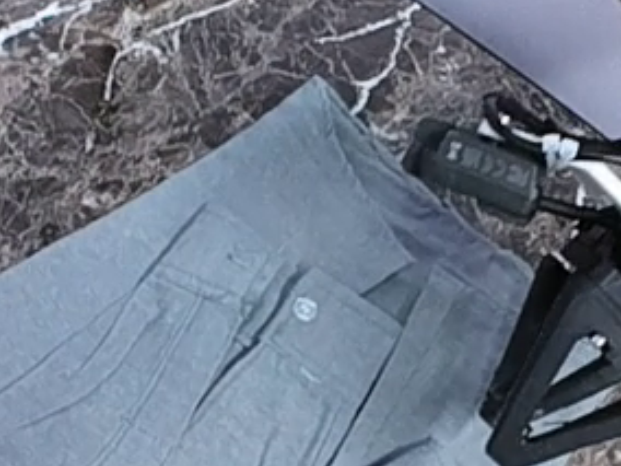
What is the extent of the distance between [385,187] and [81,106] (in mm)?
173

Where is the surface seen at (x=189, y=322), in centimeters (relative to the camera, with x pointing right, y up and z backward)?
(-5.3, -3.9, -32.3)

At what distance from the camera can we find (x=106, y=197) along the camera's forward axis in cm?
36.1

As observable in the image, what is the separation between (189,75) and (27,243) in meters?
0.15

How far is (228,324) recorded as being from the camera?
325 millimetres

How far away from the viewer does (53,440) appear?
275 mm

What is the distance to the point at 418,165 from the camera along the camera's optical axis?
0.28m

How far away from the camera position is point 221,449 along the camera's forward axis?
297 millimetres

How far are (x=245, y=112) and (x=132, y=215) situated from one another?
0.342ft

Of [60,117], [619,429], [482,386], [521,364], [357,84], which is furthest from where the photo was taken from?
[357,84]

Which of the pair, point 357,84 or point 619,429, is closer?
point 619,429

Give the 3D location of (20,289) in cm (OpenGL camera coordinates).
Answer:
(-12.7, -2.4, -31.3)

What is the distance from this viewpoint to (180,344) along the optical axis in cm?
31.6

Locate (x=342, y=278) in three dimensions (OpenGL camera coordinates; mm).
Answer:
(16, -22, -367)

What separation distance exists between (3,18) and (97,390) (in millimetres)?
244

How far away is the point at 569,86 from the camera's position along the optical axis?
1.972 ft

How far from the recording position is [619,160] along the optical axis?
25.5 cm

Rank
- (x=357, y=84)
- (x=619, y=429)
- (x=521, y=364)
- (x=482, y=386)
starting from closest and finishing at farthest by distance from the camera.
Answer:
1. (x=619, y=429)
2. (x=521, y=364)
3. (x=482, y=386)
4. (x=357, y=84)

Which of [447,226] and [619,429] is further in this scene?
[447,226]

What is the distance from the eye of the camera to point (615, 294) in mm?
242

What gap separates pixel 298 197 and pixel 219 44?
129 mm

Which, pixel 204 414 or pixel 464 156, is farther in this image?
pixel 204 414
